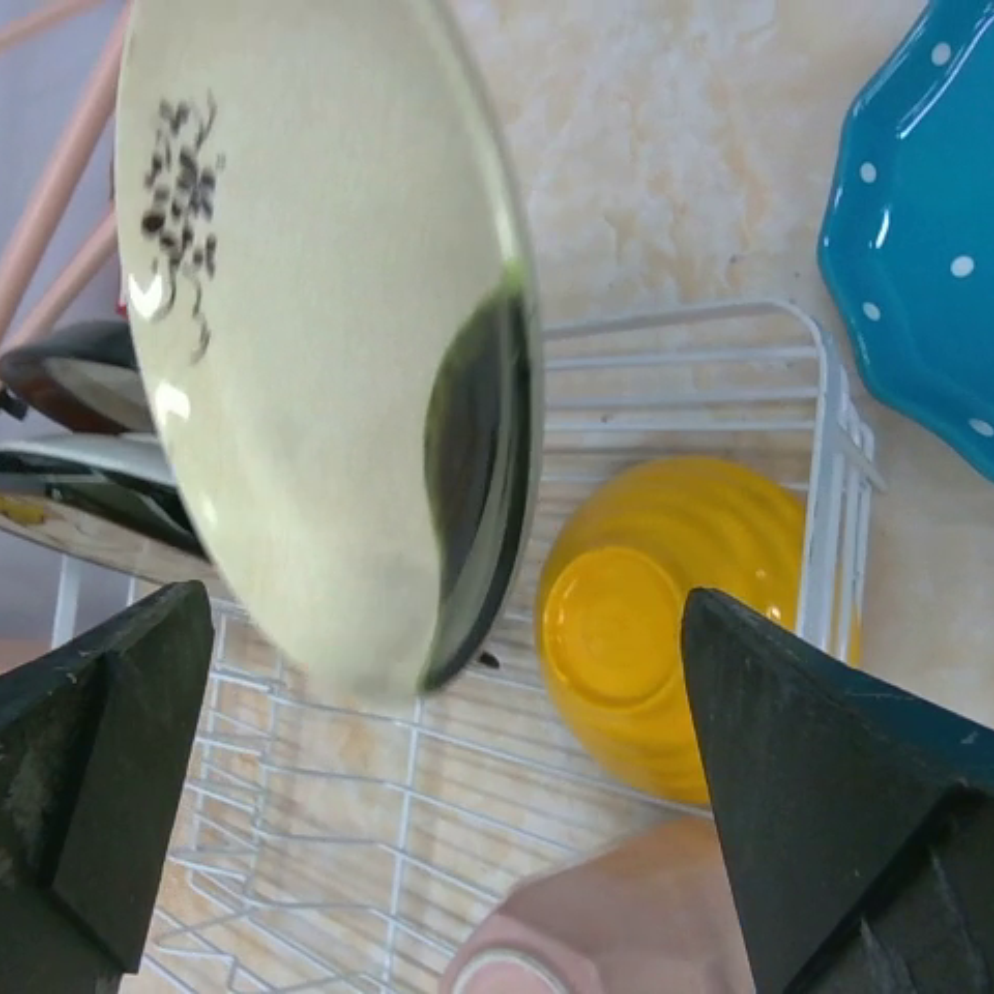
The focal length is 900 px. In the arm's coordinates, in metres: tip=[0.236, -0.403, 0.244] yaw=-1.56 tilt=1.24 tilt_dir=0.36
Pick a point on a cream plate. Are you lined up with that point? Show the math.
Cream plate: pixel (324, 239)
Where the gripper would land if lowered vertically: (464, 615)
Offset right in the image ≈ -0.020 m
Offset up in the image ≈ 0.071 m
Image right, in the arm's axes = (cos(yaw), sin(yaw)) = (cos(-1.56), sin(-1.56)) = (0.011, -1.000)
Image up, in the arm's axes = (-sin(yaw), cos(yaw)) = (1.000, 0.011)
Move = offset right * image right + offset up * image up = -0.020 * (0.011, -1.000) + 0.071 * (1.000, 0.011) = (0.071, 0.021) m
Goal = tip + move = (0.236, -0.403) + (0.071, 0.021) = (0.307, -0.382) m
Length of the move = sqrt(0.071^2 + 0.021^2) = 0.074 m
Lined up (within 0.02 m)? 0.074 >= 0.02, so no
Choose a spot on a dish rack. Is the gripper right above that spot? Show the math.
Dish rack: pixel (367, 823)
Where the gripper would land if lowered vertically: (464, 615)
Offset right in the image ≈ -0.268 m
Offset up in the image ≈ -0.077 m
Image right, in the arm's axes = (cos(yaw), sin(yaw)) = (cos(-1.56), sin(-1.56)) = (0.011, -1.000)
Image up, in the arm's axes = (-sin(yaw), cos(yaw)) = (1.000, 0.011)
Move = offset right * image right + offset up * image up = -0.268 * (0.011, -1.000) + (-0.077) * (1.000, 0.011) = (-0.080, 0.267) m
Goal = tip + move = (0.236, -0.403) + (-0.080, 0.267) = (0.156, -0.136) m
Length of the move = sqrt((-0.080)^2 + 0.267^2) = 0.279 m
Lined up (within 0.02 m)? 0.279 >= 0.02, so no
